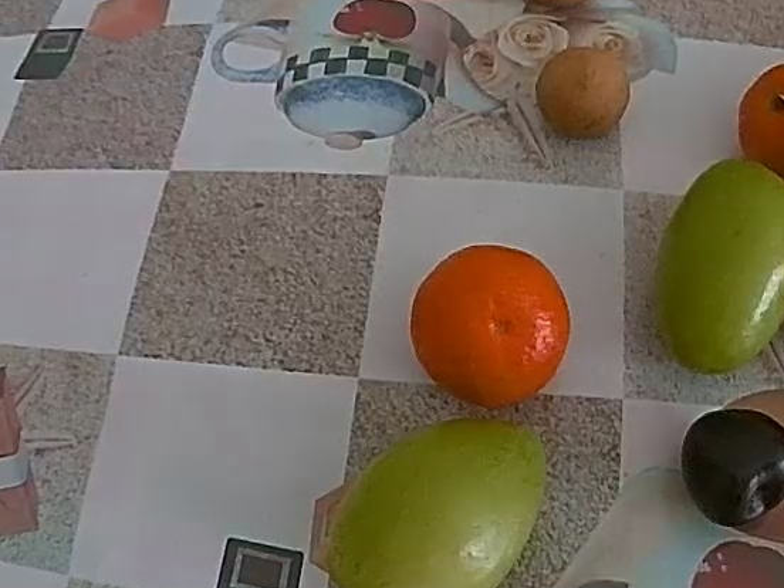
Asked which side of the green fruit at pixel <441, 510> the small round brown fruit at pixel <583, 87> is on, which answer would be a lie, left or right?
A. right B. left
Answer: B
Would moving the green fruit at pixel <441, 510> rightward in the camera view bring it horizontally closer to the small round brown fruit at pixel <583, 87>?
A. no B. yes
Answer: B
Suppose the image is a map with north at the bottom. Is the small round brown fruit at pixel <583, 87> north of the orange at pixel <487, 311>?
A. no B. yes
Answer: A
